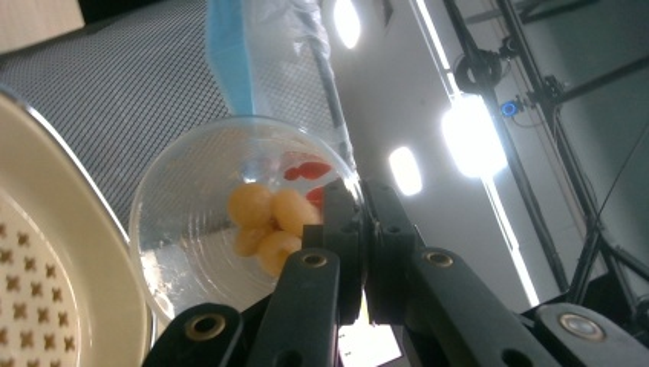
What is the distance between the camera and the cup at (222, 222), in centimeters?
~15.6 cm.
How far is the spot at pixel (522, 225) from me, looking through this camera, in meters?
~2.144 m.
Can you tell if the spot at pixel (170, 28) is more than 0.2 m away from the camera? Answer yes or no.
Yes.
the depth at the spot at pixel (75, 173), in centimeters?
~14.8 cm.
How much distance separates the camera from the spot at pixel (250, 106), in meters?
~0.200 m.
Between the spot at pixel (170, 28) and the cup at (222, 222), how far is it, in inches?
~6.6 in.
